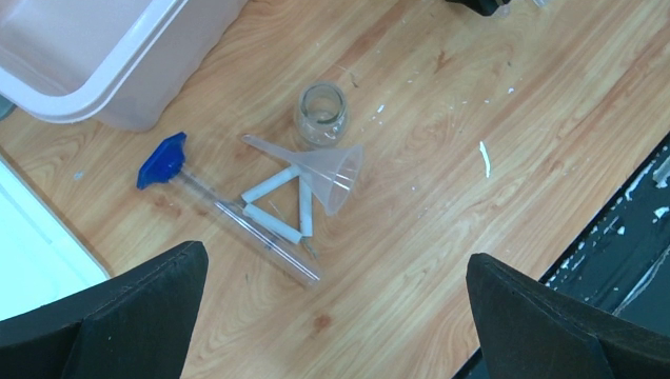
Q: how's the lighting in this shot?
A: bright enough, some glare on shiny surfaces
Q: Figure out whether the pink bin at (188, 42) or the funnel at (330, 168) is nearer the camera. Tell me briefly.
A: The pink bin is closer to the camera.
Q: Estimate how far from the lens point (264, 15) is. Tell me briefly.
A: 0.423 m.
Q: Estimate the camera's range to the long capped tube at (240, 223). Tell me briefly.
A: The camera is 0.390 m from the long capped tube at (240, 223).
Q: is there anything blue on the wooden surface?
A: Yes, the clear tube has a blue piece on one end.
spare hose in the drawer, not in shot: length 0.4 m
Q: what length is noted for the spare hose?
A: The spare hose is noted as 0.4 m long.
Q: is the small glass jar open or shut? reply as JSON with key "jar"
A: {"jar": "open"}
